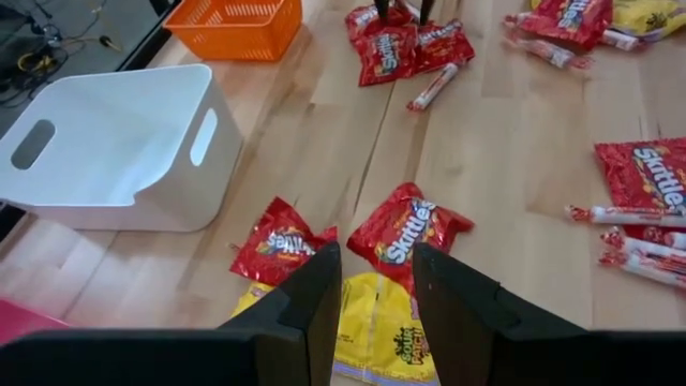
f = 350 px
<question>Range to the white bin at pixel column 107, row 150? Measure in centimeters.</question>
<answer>38.7</answer>
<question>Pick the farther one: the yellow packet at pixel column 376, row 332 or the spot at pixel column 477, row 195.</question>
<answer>spot at pixel column 477, row 195</answer>
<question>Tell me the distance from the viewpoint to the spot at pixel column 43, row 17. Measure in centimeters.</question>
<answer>270.8</answer>
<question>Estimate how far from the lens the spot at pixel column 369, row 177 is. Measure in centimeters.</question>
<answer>31.3</answer>
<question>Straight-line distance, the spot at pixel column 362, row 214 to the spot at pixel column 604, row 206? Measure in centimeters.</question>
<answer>18.2</answer>
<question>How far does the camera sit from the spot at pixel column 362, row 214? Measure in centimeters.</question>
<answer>29.4</answer>
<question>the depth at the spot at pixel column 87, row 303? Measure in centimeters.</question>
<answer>30.0</answer>
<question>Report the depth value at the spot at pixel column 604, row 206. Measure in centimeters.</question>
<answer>25.6</answer>
